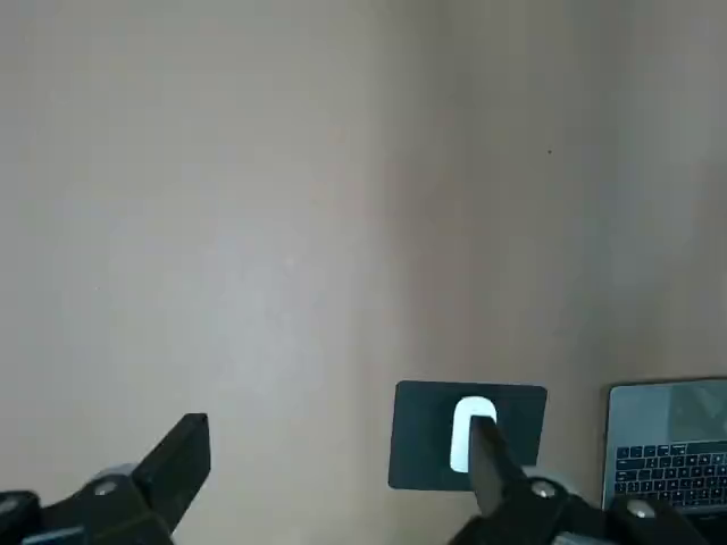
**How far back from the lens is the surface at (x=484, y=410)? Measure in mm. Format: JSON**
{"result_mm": 582}

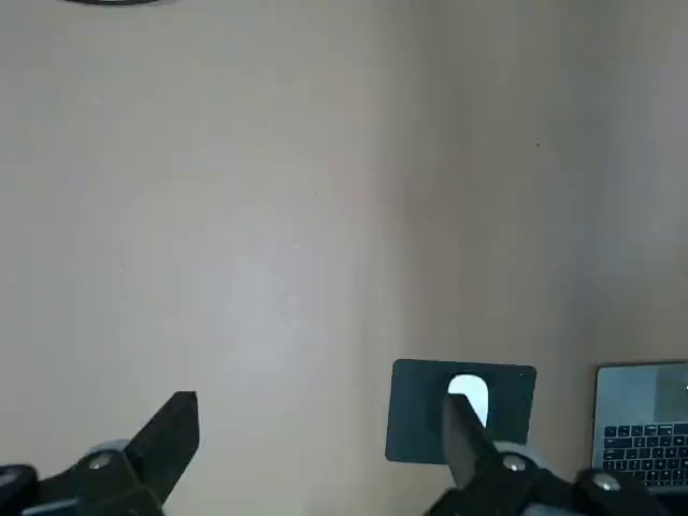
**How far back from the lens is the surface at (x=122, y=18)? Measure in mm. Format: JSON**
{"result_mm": 521}

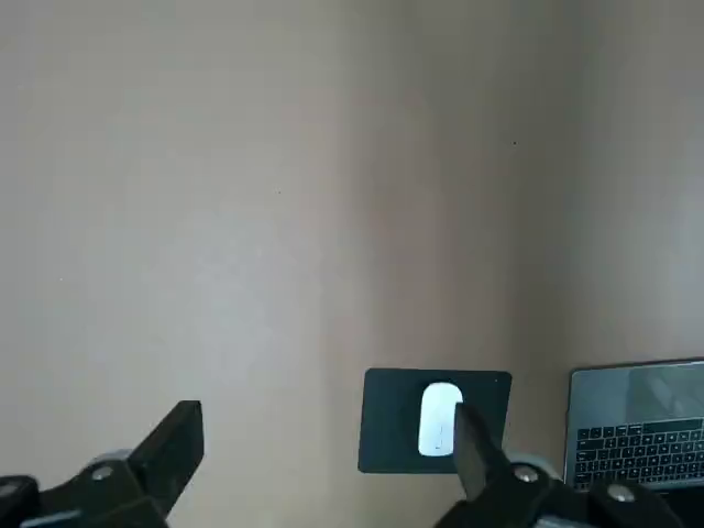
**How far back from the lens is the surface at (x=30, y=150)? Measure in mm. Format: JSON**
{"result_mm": 491}

